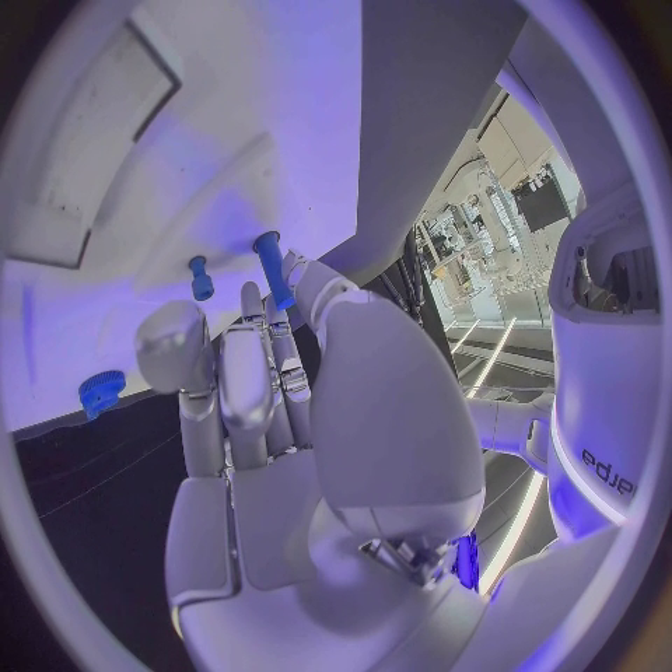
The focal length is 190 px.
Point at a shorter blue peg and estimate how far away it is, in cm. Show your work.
Position in the image: (200, 277)
Edge pixels: (197, 256), (204, 300)
Size in pixels = sqrt((204 - 197)**2 + (300 - 256)**2) = 45 px
Real size ~ 2.3 cm
Distance = focal length * real size / size in pixels = 190 * 2.3 / 45 = 9.7 cm
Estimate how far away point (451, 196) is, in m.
1.885
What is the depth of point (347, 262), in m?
0.316
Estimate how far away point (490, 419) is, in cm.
28.9
